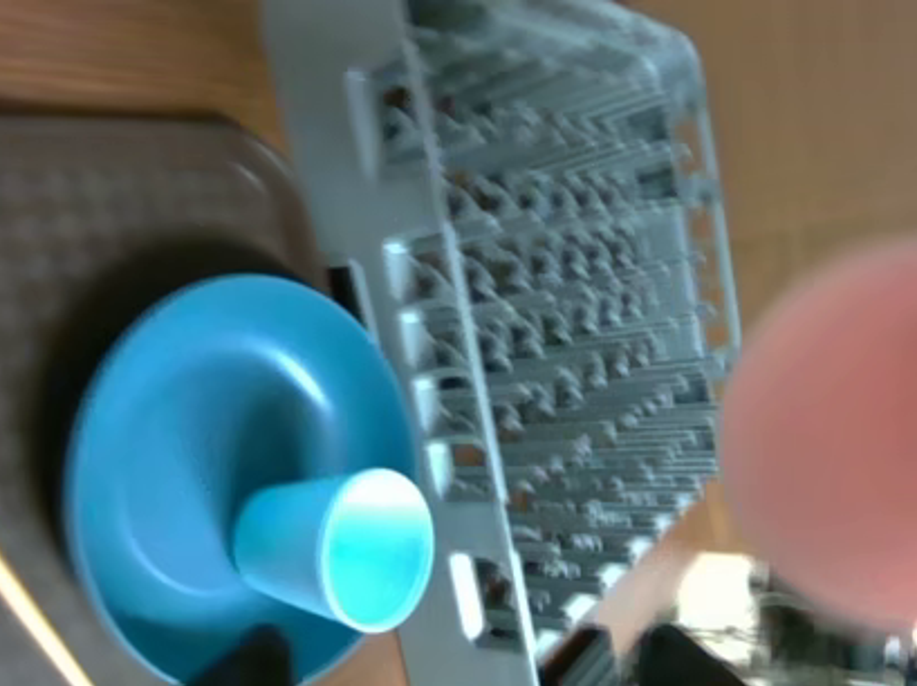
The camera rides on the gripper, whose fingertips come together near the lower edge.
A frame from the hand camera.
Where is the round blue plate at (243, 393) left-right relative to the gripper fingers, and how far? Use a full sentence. Lining my fingers up with the round blue plate at (243, 393) takes a sideways move of 11.7 cm left.
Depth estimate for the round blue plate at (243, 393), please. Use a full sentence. The distance from the camera to the round blue plate at (243, 393) is 39.2 cm.
